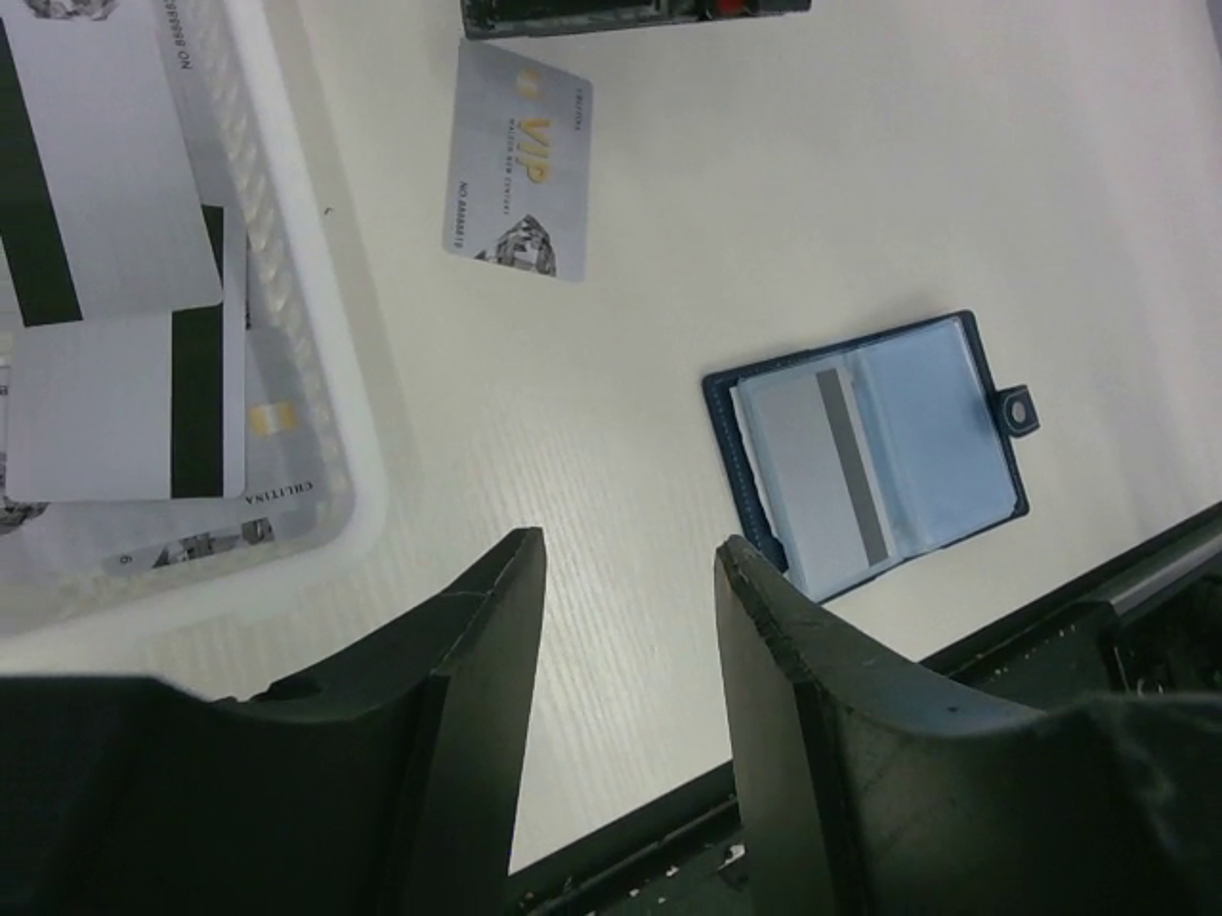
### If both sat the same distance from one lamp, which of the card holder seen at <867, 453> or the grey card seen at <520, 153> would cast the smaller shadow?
the grey card

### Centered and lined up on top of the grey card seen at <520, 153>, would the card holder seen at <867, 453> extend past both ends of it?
yes

